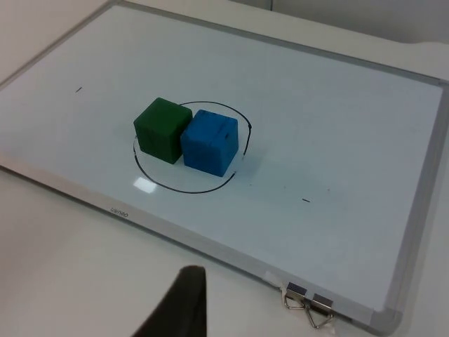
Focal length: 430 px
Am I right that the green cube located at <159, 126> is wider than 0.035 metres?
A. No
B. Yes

B

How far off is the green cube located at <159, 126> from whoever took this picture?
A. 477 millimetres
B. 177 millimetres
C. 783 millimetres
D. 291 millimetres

A

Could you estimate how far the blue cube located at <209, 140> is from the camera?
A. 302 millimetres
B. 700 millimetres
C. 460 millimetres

C

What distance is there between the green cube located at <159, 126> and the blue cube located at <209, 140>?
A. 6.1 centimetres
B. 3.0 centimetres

A

